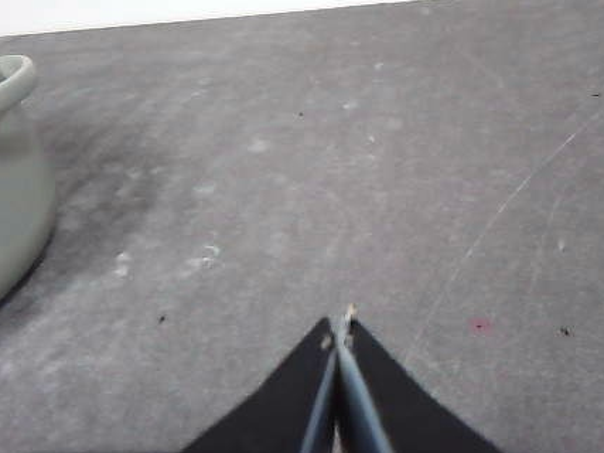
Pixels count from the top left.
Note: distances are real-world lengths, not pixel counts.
Q: What's the distance between pixel 459,283 and pixel 219,324? A rough figure will do. Tell me briefly.
A: Close to 5 inches.
Q: What's the distance between pixel 279,128 and pixel 67,184? A rough figure will do. Tell me briefly.
A: Close to 6 inches.
Q: What's the distance between pixel 471,412 and pixel 201,378? A rough figure will do. Tell me briefly.
A: Close to 5 inches.
Q: How far away from the viewer does pixel 471,412 sit? A rough figure will do. Tell me briefly.
A: It's about 10 inches away.
